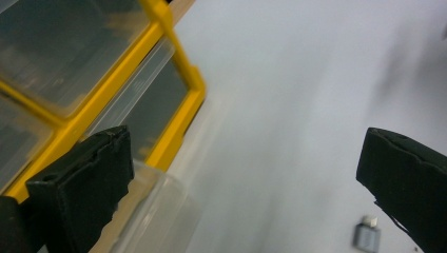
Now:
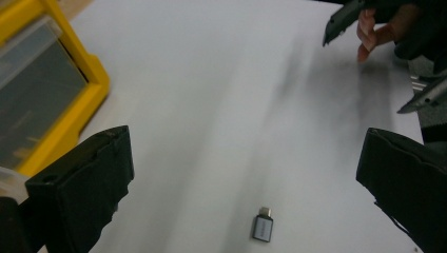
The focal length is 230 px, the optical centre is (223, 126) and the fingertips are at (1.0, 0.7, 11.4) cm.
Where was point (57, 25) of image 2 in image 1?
[171, 44]
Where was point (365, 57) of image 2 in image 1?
out of view
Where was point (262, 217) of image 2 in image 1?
[365, 226]
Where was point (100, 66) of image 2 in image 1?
[199, 75]
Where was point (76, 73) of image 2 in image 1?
[180, 82]
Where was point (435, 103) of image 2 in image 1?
out of view
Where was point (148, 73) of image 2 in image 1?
[238, 77]
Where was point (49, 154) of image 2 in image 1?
[164, 152]
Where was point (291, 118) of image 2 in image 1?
[394, 118]
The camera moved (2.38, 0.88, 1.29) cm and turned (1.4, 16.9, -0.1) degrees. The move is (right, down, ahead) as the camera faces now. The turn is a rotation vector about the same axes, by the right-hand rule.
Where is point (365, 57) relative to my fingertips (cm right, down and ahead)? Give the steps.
Same point in image 1: out of view, so can't triangulate
Depth ≈ 25.1 cm
Right of the camera ≈ 15.7 cm
Down from the camera ≈ -7.7 cm
Offset = (right, down, depth) − fingertips = (15.7, -7.7, 25.1) − (1.0, 0.7, 11.4) = (14.7, -8.4, 13.7) cm
Is that point where the fingertips would close? no
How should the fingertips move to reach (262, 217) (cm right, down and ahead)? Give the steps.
Same point in image 1: (365, 226)
Lens distortion: small, but there's too little parallax to triangulate reliably
Depth ≈ 19.0 cm
Right of the camera = (x − centre x) × depth / focal length = (262 − 223) × 19.0 / 230 = 3.2 cm
Down from the camera = (y − centre y) × depth / focal length = (217 − 126) × 19.0 / 230 = 7.5 cm
Offset = (right, down, depth) − fingertips = (3.2, 7.5, 19.0) − (1.0, 0.7, 11.4) = (2.2, 6.8, 7.6) cm
Is that point where the fingertips would close? no
